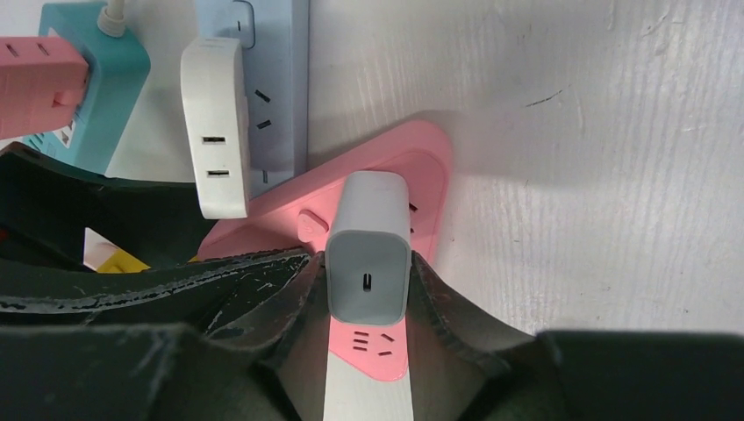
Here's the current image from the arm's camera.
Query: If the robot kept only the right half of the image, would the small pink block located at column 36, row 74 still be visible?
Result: no
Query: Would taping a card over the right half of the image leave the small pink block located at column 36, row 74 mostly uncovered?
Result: yes
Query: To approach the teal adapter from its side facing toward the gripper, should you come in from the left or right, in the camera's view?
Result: right
